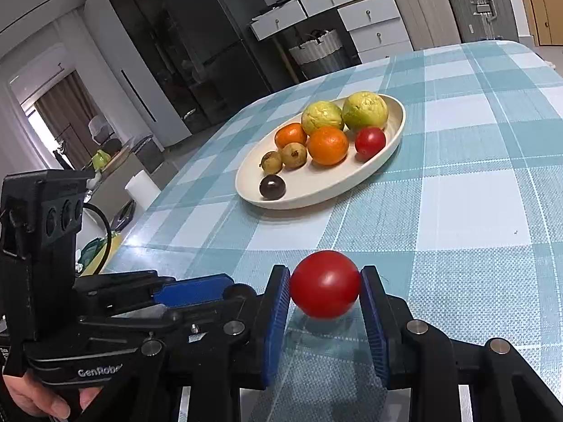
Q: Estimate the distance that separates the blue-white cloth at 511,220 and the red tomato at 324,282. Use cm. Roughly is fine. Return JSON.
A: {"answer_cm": 13}
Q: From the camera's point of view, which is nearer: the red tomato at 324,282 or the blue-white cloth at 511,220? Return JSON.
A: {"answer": "red tomato"}
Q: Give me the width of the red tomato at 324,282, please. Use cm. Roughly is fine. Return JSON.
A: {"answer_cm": 3}
